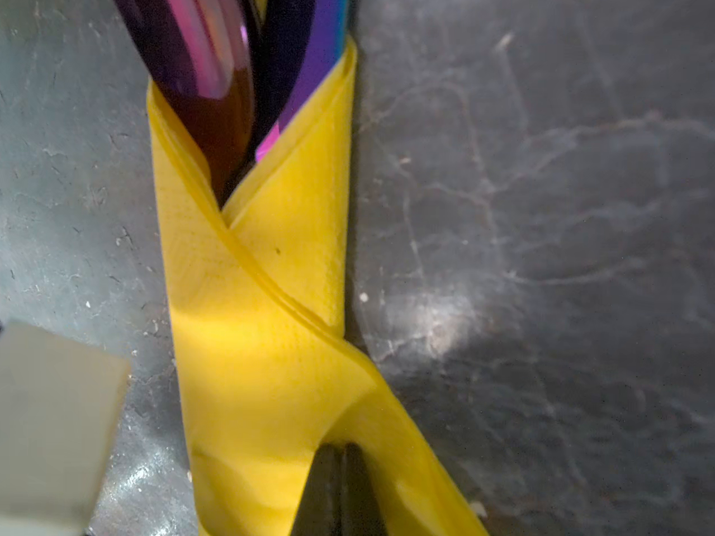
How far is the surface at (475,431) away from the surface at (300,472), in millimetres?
48 mm
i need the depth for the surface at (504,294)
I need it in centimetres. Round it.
It's 6 cm away.
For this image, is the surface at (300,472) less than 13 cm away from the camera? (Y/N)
Y
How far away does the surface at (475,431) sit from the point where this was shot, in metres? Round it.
Close to 0.08 m.
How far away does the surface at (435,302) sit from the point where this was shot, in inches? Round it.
It's 3 in away.
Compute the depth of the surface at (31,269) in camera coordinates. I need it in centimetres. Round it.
Roughly 21 cm from the viewpoint.
